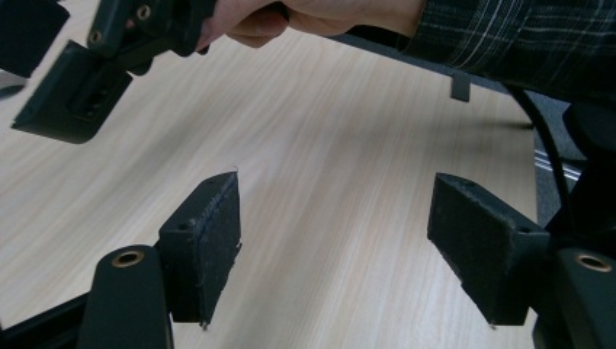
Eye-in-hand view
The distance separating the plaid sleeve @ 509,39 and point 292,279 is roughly 0.22 m.
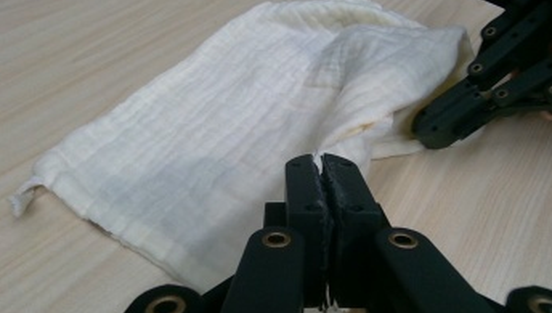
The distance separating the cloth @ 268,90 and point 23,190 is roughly 0.15 m.
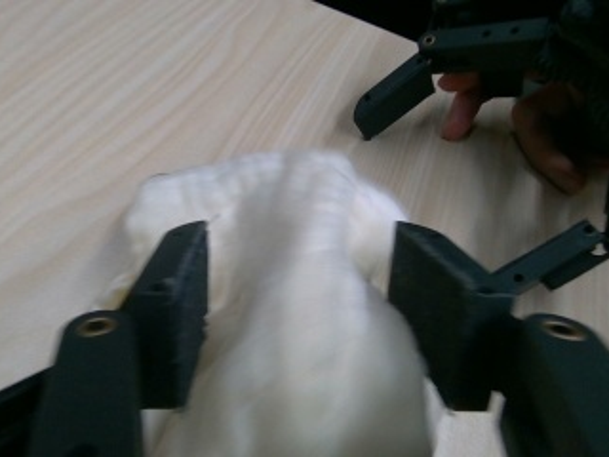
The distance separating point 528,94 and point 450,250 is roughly 0.18 m.
